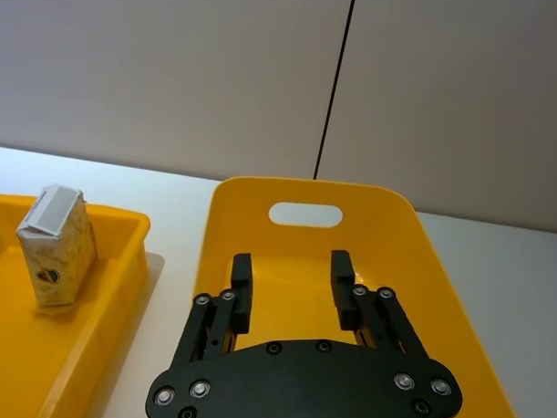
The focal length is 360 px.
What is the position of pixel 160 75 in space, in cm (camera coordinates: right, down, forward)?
(-15.1, -17.1, 45.9)

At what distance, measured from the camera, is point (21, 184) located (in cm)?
47.5

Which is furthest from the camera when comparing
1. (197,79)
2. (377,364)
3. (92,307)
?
(197,79)

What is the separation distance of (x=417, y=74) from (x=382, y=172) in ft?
0.484

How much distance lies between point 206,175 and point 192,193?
53mm

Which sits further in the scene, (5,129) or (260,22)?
(5,129)

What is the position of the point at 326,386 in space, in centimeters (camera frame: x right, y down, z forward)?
(1.4, 5.2, 10.4)

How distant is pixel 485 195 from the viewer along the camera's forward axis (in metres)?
0.535

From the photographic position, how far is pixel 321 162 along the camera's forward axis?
0.531m

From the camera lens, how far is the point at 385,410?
9.6 centimetres

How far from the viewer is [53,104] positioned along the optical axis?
49.6 centimetres

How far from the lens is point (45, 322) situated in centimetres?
33.8

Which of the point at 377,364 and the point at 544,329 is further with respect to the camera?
the point at 544,329

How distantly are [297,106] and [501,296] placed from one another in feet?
1.189

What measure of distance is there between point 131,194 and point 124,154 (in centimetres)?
8.7

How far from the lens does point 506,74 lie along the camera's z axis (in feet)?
1.351

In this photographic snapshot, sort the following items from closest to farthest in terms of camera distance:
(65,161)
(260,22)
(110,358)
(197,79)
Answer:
(110,358), (260,22), (197,79), (65,161)

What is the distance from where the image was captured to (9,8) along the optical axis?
417mm

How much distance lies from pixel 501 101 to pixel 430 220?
0.195m

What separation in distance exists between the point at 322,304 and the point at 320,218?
153 mm

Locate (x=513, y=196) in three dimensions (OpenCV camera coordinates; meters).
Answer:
(0.349, -0.018, 0.528)

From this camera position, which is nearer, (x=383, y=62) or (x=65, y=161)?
(x=383, y=62)

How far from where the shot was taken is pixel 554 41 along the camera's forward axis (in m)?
0.381
